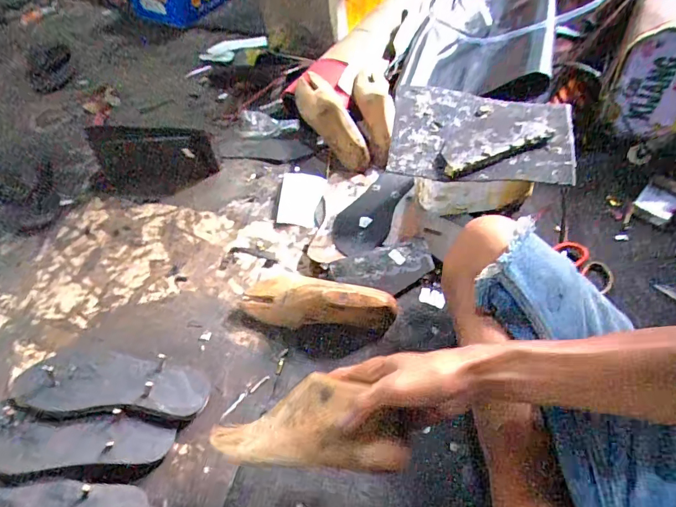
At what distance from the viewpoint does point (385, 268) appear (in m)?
0.65

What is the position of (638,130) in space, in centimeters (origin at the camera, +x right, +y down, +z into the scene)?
(54.4, -22.2, 78.1)

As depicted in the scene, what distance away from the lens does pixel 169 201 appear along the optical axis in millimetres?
833

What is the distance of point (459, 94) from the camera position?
0.69 m

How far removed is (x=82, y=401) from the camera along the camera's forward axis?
1.814ft

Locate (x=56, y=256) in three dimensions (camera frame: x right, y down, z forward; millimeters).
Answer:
(-503, 6, 770)

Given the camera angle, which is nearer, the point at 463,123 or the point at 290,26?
the point at 463,123

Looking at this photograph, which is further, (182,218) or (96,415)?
(182,218)

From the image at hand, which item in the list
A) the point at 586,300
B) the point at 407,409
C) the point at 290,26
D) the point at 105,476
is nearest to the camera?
the point at 407,409

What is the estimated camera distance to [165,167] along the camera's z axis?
839mm

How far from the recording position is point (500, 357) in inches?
15.31

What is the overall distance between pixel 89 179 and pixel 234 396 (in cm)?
55.4

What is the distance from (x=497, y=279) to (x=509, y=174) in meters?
0.21

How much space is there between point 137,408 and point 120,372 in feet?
0.19

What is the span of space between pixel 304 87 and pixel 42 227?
573 mm

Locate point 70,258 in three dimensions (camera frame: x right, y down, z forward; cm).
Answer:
(-47.6, 0.9, 76.6)

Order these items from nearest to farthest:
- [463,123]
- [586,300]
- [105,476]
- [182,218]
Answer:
[586,300]
[105,476]
[463,123]
[182,218]

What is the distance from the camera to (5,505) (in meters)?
0.49

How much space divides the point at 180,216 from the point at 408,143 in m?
0.43

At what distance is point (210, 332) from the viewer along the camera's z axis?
64.9 centimetres

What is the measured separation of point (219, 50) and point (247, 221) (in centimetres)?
69.7

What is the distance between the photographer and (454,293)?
0.50m

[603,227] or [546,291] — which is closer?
[546,291]
